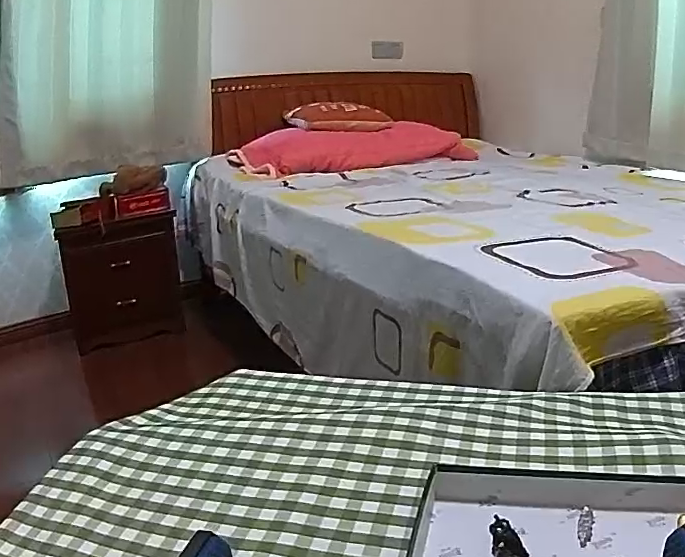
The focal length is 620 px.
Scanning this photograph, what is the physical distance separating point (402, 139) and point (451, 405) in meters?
1.895

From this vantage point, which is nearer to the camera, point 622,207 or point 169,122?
point 622,207

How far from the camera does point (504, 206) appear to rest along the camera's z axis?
1.466 meters

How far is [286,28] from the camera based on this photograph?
267.4cm

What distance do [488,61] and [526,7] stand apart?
0.379 meters

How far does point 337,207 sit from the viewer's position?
1.523m

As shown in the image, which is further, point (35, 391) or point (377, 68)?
point (377, 68)

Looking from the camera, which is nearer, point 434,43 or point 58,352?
point 58,352

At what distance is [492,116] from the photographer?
3.003 m

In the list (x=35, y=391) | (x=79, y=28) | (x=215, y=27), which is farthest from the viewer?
(x=215, y=27)

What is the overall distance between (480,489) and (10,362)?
2.245m

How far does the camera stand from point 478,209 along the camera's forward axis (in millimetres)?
1411

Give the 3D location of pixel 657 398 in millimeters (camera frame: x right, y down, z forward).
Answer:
(383, 140, 670)

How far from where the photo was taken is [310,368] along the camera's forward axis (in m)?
1.510

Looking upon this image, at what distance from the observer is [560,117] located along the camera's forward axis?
258.9 centimetres

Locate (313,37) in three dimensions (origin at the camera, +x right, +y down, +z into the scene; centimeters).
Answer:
(-16.8, -113.4, 273.9)

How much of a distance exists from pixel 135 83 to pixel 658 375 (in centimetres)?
225.3

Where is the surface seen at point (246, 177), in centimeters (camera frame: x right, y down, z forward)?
(-35.1, -36.8, 219.1)

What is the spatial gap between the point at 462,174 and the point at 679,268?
1.137m

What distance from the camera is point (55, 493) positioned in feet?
1.797

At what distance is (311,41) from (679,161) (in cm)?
170.2

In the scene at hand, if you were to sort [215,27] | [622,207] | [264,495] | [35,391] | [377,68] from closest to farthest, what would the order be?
[264,495] → [622,207] → [35,391] → [215,27] → [377,68]

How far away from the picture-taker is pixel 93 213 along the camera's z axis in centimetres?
214.9
